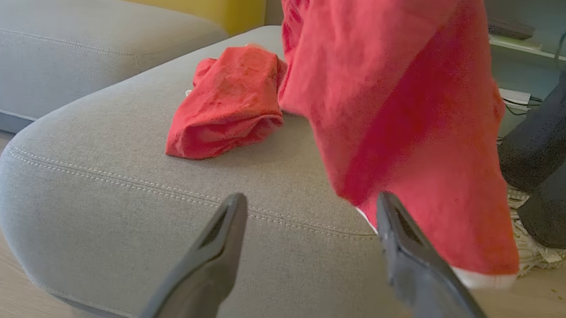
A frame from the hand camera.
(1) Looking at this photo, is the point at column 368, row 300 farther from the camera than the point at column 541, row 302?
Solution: no
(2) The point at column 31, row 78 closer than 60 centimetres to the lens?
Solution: no
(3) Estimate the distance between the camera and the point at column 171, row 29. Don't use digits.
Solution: ninety-five centimetres
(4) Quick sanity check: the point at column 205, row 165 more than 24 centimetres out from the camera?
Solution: yes
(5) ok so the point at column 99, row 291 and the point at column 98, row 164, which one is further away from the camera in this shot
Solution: the point at column 99, row 291
